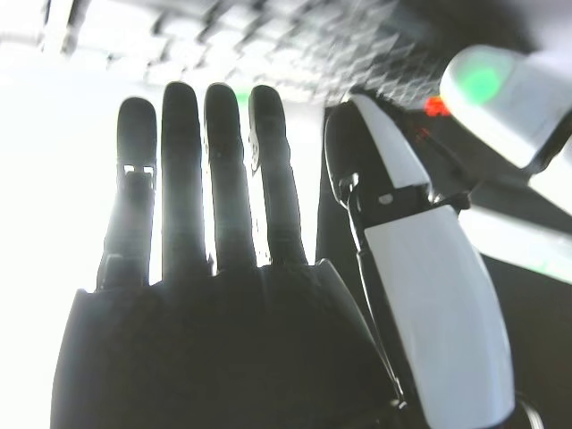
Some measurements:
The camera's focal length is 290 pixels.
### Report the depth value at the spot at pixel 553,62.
21.5 cm.

